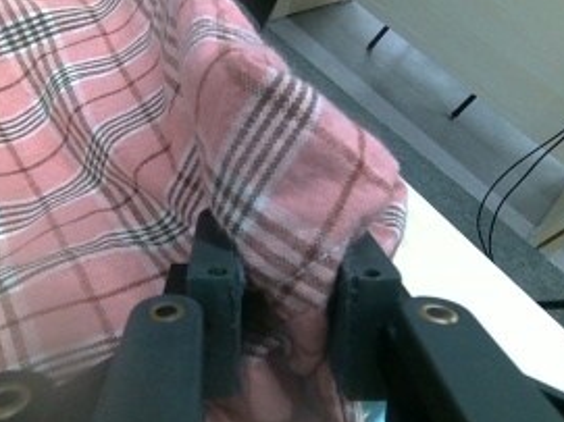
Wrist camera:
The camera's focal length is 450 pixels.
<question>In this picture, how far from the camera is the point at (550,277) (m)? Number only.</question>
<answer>1.38</answer>
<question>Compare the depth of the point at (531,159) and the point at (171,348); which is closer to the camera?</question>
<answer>point at (171,348)</answer>
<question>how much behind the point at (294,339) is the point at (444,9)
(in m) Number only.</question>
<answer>1.24</answer>
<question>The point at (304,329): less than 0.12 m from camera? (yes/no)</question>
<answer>Yes.</answer>
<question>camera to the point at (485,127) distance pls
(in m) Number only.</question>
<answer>1.70</answer>
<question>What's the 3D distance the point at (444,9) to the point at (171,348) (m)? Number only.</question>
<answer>1.47</answer>
